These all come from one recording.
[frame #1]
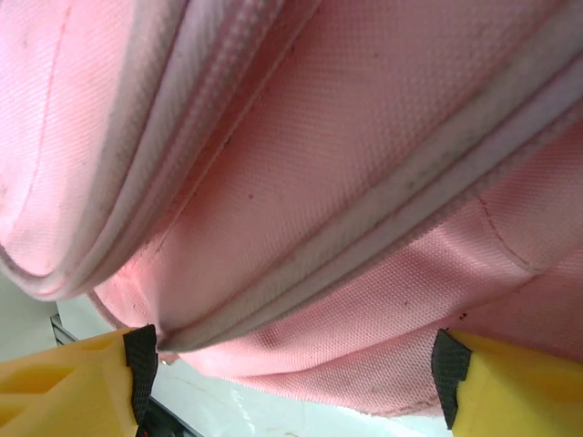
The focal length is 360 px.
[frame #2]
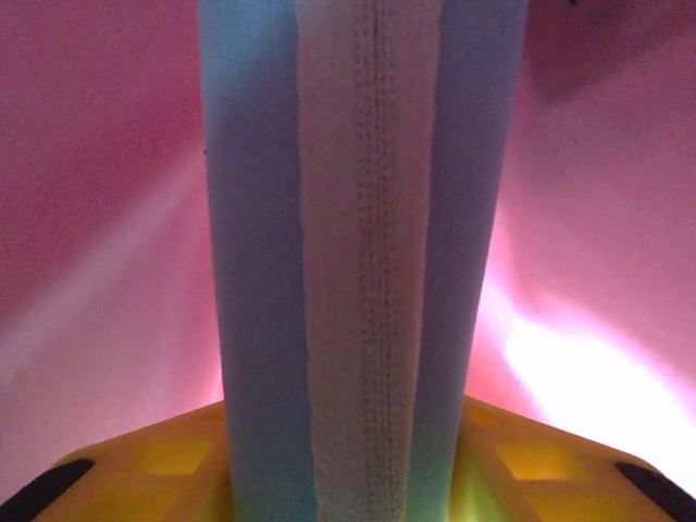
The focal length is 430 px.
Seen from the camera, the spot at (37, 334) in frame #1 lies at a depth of 62 cm.
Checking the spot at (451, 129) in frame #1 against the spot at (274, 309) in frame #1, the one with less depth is the spot at (451, 129) in frame #1.
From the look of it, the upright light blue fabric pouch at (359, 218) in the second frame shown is 5 cm from the camera.
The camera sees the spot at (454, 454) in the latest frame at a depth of 7 cm.
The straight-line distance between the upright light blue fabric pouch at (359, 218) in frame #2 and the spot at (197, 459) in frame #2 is 5 cm.
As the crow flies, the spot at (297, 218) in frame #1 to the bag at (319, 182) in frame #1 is 1 cm.
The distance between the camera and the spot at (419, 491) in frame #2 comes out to 7 cm.
